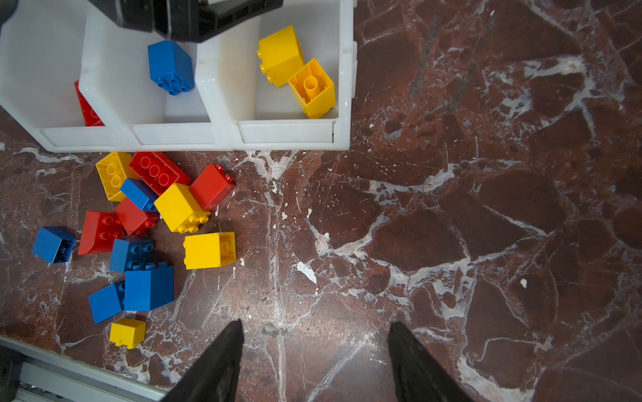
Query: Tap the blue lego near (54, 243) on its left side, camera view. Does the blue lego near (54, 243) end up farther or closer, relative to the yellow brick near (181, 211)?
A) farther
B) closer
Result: B
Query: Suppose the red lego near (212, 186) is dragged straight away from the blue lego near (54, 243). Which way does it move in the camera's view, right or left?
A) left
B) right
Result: B
